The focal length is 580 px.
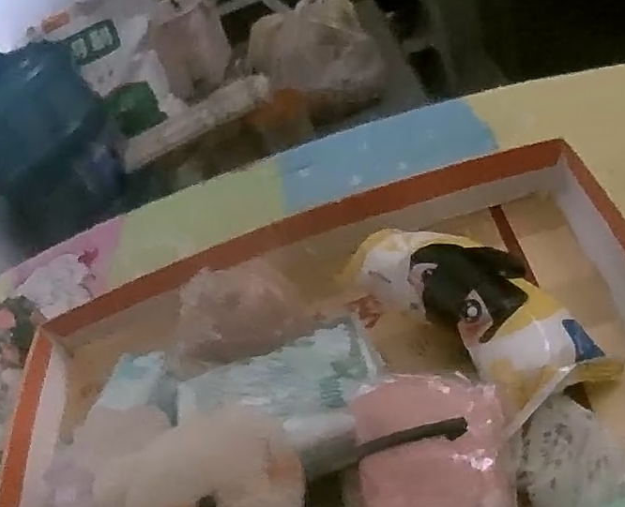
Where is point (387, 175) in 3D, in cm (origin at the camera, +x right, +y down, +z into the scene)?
(4.3, -4.6, 33.7)

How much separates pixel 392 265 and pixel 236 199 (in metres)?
0.18

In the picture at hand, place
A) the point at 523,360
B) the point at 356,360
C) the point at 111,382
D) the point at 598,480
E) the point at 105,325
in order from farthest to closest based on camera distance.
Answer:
1. the point at 105,325
2. the point at 111,382
3. the point at 356,360
4. the point at 523,360
5. the point at 598,480

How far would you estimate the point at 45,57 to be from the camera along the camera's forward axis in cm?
88.5

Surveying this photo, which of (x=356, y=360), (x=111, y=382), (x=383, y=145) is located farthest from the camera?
(x=383, y=145)

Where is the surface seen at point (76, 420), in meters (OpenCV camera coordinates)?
(-0.128, 0.083, 0.283)

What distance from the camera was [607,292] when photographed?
0.22m

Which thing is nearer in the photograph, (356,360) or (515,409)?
(515,409)

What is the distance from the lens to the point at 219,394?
19.4 cm

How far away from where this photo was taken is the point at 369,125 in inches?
15.38

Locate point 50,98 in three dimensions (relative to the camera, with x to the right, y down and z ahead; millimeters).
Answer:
(-448, -283, 902)

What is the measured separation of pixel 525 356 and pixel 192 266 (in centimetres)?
17.9

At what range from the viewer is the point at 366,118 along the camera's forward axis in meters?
0.98

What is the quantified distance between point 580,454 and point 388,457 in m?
0.06

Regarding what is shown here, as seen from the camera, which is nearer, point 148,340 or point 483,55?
point 148,340

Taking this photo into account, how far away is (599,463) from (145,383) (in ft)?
0.56

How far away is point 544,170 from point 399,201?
72 millimetres

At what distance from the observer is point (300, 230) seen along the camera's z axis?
0.28 metres

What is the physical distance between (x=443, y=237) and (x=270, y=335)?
0.261ft

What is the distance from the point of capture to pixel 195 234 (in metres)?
0.37

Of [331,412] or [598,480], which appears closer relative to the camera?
[598,480]

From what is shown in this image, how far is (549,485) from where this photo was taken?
148 millimetres

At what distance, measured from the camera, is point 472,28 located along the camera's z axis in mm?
2011
